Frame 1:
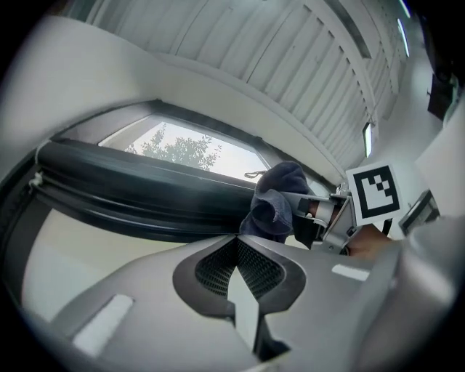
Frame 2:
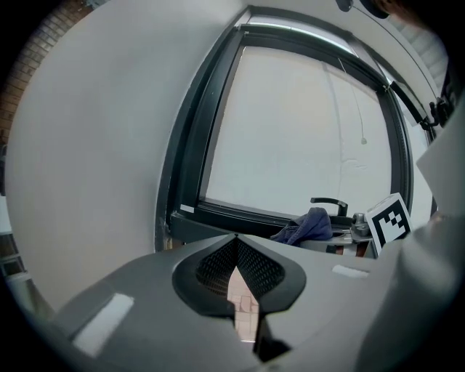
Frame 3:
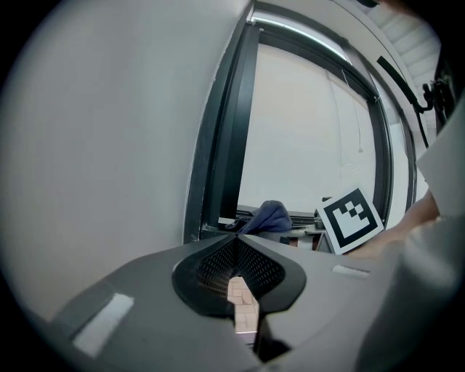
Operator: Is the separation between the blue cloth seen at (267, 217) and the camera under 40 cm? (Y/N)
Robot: Y
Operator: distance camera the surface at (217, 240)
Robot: 9.4 cm
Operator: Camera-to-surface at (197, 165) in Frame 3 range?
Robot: 20.4 cm
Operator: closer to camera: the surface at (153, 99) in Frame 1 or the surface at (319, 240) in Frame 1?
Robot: the surface at (319, 240) in Frame 1
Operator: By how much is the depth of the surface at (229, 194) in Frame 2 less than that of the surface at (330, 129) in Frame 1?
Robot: 110.4 cm
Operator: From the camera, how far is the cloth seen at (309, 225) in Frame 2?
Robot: 14.4 cm
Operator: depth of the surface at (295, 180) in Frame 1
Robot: 16.1 cm
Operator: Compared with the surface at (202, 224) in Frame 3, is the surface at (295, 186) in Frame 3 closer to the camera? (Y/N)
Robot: N
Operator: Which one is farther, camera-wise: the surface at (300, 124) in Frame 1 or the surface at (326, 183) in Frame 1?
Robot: the surface at (326, 183) in Frame 1
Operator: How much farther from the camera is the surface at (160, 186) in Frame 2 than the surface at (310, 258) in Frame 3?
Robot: 17.6 cm
